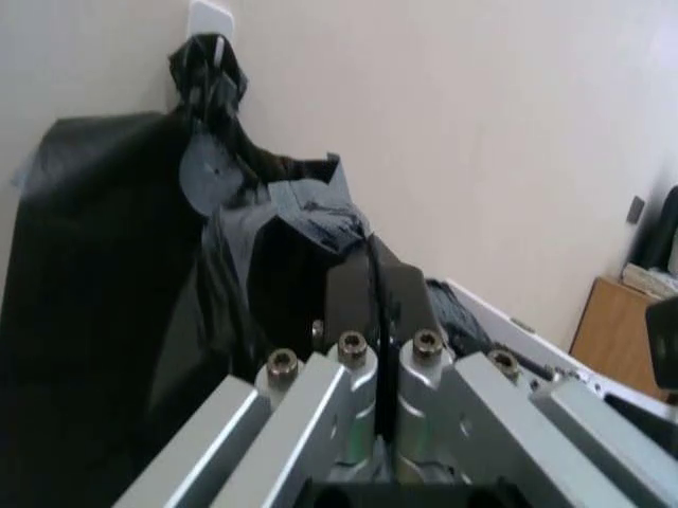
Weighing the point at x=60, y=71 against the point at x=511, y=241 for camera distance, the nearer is the point at x=60, y=71.
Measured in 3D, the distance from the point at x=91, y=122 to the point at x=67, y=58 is 5.2 centimeters.
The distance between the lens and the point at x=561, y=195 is 104.8 centimeters.
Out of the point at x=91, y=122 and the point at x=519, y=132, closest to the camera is the point at x=91, y=122.
